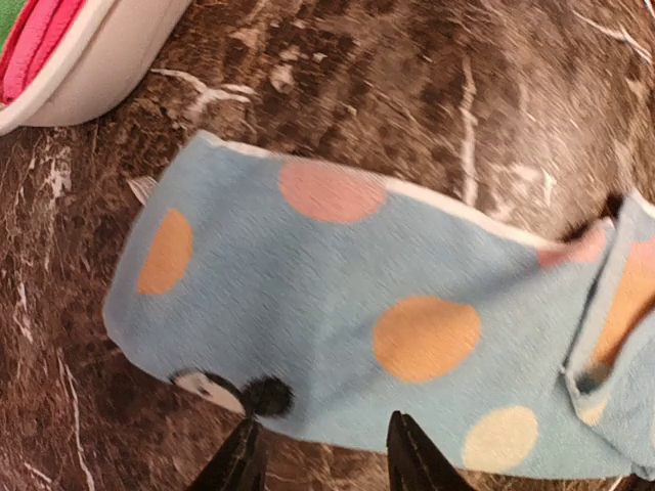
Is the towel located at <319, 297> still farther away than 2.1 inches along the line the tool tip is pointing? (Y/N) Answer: Y
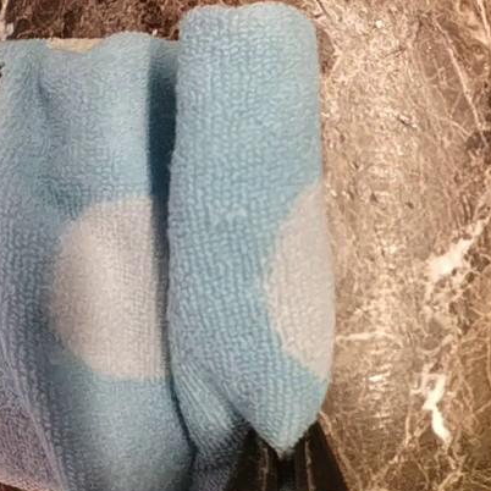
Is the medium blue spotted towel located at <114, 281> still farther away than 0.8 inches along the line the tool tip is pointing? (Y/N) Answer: N
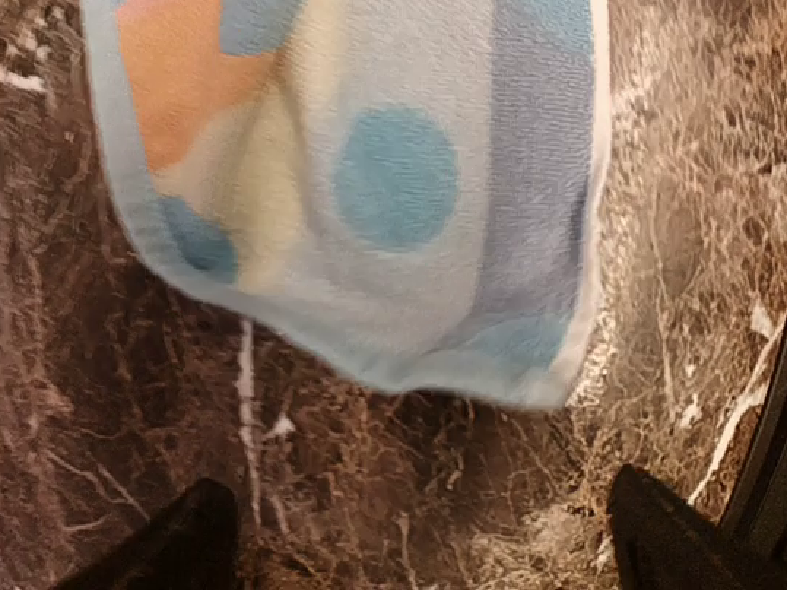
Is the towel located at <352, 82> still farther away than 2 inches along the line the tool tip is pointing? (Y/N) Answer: Y
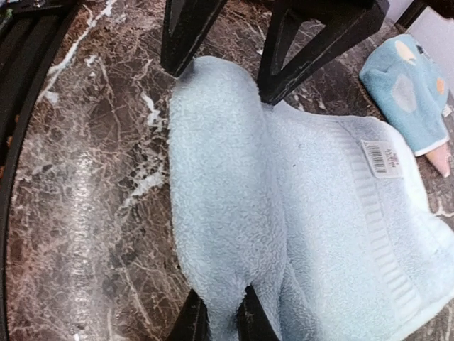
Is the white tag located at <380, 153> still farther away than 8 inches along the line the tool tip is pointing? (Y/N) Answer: N
